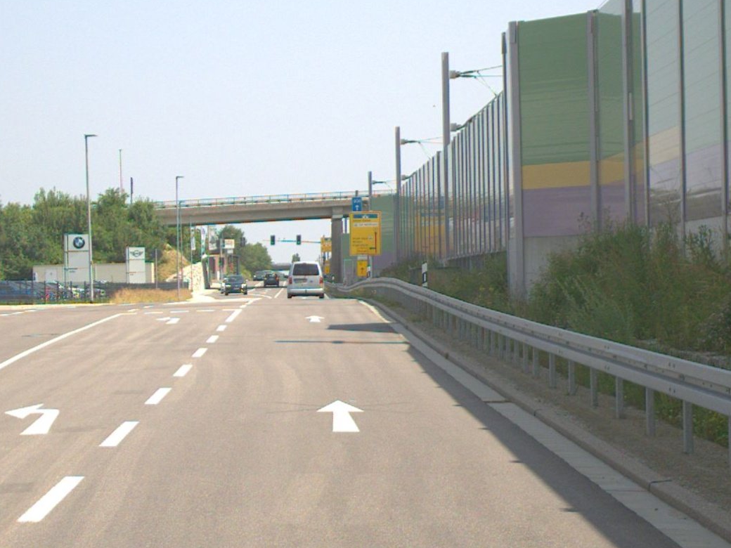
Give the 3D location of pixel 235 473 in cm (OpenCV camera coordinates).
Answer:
(-97, 148, 1793)

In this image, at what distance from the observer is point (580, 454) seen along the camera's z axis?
19.9 metres

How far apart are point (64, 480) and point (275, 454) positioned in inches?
107

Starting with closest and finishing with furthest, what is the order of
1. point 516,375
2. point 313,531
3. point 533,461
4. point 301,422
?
1. point 313,531
2. point 533,461
3. point 301,422
4. point 516,375

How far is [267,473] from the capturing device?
1797 cm

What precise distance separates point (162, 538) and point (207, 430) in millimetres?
8676

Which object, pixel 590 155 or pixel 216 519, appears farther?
pixel 590 155

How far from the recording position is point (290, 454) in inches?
776

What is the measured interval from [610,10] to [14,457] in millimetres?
31341

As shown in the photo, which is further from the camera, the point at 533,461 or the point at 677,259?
the point at 677,259

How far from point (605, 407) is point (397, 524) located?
1068 cm

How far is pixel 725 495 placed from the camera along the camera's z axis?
15.8 metres

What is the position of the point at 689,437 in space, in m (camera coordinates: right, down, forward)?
(2.78, 1.39, 20.71)

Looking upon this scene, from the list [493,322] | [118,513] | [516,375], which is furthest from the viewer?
[493,322]

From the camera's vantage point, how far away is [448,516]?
1501 centimetres

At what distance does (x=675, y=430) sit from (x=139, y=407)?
7176mm

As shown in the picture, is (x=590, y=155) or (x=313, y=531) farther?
(x=590, y=155)

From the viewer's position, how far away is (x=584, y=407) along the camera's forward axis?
81.5 ft

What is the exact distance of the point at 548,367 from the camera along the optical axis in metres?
32.1

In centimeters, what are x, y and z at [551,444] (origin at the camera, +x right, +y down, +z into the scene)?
(161, 147, 2083)

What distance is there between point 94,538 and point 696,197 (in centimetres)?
2358

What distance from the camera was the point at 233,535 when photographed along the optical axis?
13.8 meters

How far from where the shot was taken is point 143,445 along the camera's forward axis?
2048cm
